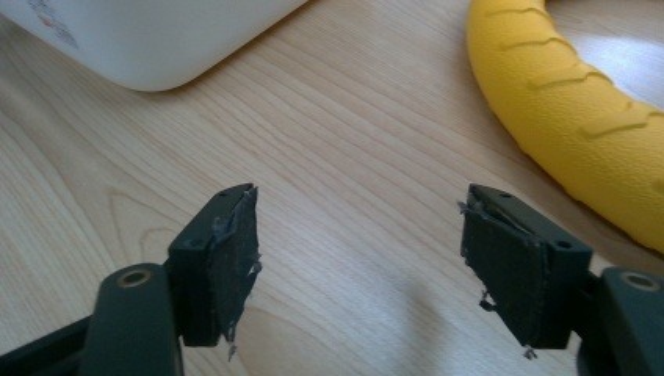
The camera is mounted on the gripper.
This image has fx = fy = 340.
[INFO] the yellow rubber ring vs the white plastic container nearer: The yellow rubber ring.
